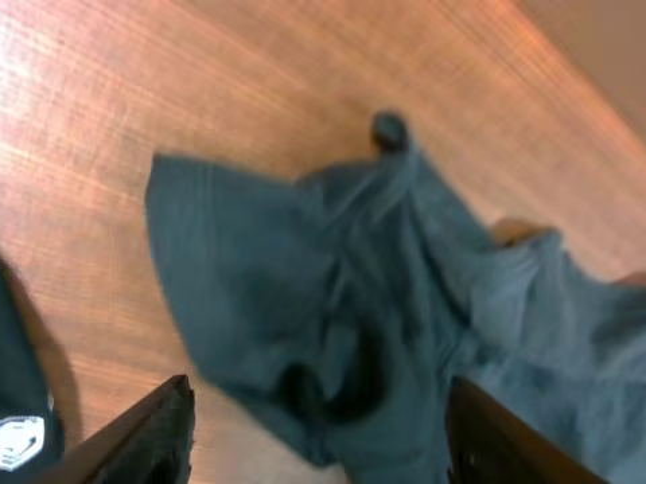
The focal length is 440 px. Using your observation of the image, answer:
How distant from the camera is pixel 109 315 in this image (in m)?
0.172

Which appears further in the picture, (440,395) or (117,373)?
(440,395)

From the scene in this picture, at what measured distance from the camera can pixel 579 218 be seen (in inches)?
10.83

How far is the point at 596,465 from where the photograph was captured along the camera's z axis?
318mm

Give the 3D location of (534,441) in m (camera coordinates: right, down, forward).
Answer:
(0.032, 0.030, 0.065)

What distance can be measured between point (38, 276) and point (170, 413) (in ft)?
0.370

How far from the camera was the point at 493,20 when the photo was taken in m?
0.227

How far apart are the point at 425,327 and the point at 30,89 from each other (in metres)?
0.201

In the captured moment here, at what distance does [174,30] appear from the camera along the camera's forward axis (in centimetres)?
16.8

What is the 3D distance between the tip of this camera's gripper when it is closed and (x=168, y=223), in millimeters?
102

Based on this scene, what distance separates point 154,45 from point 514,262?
0.211 meters

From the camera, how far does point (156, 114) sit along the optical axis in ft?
0.555

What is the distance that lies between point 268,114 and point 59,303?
0.365 feet

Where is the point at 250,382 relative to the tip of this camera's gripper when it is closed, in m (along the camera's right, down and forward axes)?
(-0.031, 0.029, 0.099)

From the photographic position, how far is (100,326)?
0.171 m

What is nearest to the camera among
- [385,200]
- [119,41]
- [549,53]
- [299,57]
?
[119,41]

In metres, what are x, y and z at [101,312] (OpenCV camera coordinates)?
(-0.087, 0.028, 0.171)

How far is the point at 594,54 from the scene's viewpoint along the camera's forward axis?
23.7 cm

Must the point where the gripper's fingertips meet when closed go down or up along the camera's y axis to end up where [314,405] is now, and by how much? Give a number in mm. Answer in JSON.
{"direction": "down", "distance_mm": 44}

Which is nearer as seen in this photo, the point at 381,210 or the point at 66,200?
the point at 66,200

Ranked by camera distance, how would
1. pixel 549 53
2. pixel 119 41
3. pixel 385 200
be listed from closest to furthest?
1. pixel 119 41
2. pixel 385 200
3. pixel 549 53

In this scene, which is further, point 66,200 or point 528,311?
point 528,311

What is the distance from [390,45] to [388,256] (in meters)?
0.101

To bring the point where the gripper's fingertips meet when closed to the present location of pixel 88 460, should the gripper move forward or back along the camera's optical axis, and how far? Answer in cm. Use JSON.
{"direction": "back", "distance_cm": 3.6}

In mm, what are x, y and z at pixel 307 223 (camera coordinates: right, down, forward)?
(-7, -8, 198)

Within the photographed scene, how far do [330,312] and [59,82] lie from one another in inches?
5.65

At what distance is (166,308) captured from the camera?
18.1cm
